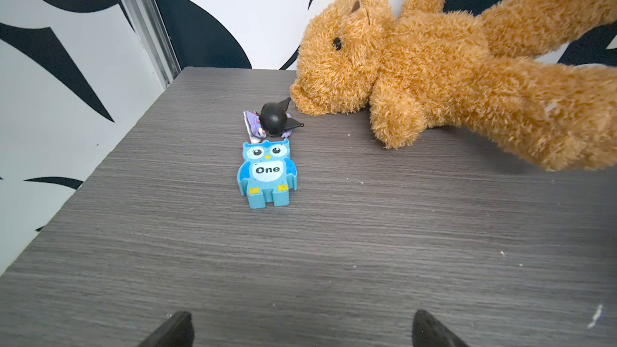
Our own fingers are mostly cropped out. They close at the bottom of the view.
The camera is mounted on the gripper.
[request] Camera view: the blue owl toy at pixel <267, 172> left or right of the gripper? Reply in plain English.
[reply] I'd say left.
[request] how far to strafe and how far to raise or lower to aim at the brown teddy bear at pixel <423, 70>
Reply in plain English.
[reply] 0.129 m right and 0.090 m up.
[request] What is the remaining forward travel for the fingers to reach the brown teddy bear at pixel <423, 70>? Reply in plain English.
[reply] About 0.199 m.
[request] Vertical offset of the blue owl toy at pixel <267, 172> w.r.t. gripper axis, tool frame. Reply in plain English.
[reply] Moving 0.011 m up aligns it.
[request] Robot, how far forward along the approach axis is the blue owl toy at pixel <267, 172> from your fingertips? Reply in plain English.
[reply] Approximately 0.137 m.
